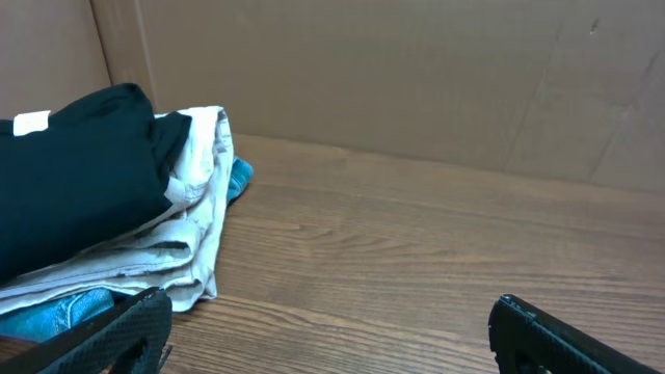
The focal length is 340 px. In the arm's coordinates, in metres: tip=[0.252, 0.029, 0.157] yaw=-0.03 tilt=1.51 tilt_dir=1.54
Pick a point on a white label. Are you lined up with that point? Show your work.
White label: pixel (31, 123)
Going straight down, the gripper lands: below the image
Offset right in the image ≈ -0.286 m
Offset up in the image ≈ 0.242 m
Image right, in the arm's axes = (cos(yaw), sin(yaw)) = (cos(-0.03), sin(-0.03)) = (1.000, -0.030)
Image up, in the arm's axes = (-sin(yaw), cos(yaw)) = (0.030, 1.000)
Move = offset right · image right + offset up · image up = -0.286 · (1.000, -0.030) + 0.242 · (0.030, 1.000) = (-0.279, 0.251) m
Goal = tip + move = (0.252, 0.029) + (-0.279, 0.251) = (-0.027, 0.280) m
Length of the move = √((-0.279)² + 0.251²) = 0.375 m
Lined up (within 0.02 m)? 0.375 ≥ 0.02, so no
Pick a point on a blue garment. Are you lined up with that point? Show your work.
Blue garment: pixel (33, 323)
Going straight down, the gripper lands: below the image
Offset right in the image ≈ -0.189 m
Offset up in the image ≈ 0.083 m
Image right, in the arm's axes = (cos(yaw), sin(yaw)) = (cos(-0.03), sin(-0.03)) = (1.000, -0.030)
Image up, in the arm's axes = (-sin(yaw), cos(yaw)) = (0.030, 1.000)
Move = offset right · image right + offset up · image up = -0.189 · (1.000, -0.030) + 0.083 · (0.030, 1.000) = (-0.187, 0.089) m
Goal = tip + move = (0.252, 0.029) + (-0.187, 0.089) = (0.065, 0.118) m
Length of the move = √((-0.187)² + 0.089²) = 0.207 m
Lined up (within 0.02 m)? 0.207 ≥ 0.02, so no
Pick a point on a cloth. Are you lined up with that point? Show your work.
Cloth: pixel (86, 167)
Going straight down, the gripper lands: below the image
Offset right in the image ≈ -0.166 m
Offset up in the image ≈ 0.139 m
Image right, in the arm's axes = (cos(yaw), sin(yaw)) = (cos(-0.03), sin(-0.03)) = (1.000, -0.030)
Image up, in the arm's axes = (-sin(yaw), cos(yaw)) = (0.030, 1.000)
Move = offset right · image right + offset up · image up = -0.166 · (1.000, -0.030) + 0.139 · (0.030, 1.000) = (-0.162, 0.144) m
Goal = tip + move = (0.252, 0.029) + (-0.162, 0.144) = (0.090, 0.173) m
Length of the move = √((-0.162)² + 0.144²) = 0.217 m
Lined up (within 0.02 m)? 0.217 ≥ 0.02, so no
